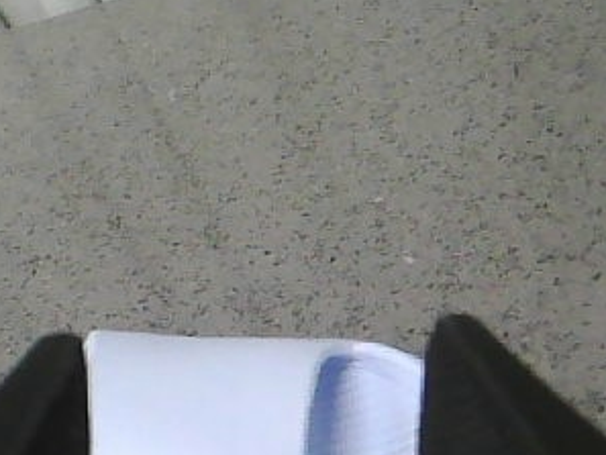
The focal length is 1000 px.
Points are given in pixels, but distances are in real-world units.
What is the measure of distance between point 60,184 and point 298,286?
0.175 metres

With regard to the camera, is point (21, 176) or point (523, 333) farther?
point (21, 176)

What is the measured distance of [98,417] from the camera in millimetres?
308

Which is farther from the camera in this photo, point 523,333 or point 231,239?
point 231,239

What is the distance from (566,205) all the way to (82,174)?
253 millimetres

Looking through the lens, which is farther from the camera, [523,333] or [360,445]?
[523,333]

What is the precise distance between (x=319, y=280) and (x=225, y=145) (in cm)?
11.7

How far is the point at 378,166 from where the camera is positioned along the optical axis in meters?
0.437

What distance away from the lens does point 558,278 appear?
360 millimetres

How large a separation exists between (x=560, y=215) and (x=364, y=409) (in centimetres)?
11.2

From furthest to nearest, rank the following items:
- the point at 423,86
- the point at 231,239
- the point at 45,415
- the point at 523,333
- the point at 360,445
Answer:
the point at 423,86 > the point at 231,239 > the point at 523,333 > the point at 360,445 > the point at 45,415

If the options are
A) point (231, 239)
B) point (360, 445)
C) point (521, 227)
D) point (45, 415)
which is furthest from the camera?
point (231, 239)

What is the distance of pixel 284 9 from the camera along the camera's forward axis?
570mm

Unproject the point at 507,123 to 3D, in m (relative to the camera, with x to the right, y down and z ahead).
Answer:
(0.087, -0.045, 0.430)

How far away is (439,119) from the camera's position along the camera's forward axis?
446 mm

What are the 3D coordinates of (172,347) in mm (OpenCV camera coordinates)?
(-43, 40, 335)

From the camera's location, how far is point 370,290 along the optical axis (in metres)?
0.387

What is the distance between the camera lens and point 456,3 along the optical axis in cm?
51.0

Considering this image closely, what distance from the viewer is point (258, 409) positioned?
306 millimetres

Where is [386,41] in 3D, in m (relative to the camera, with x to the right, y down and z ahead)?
(0.043, -0.095, 0.508)

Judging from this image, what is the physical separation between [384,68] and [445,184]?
0.099 meters

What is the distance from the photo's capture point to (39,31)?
66.2 cm
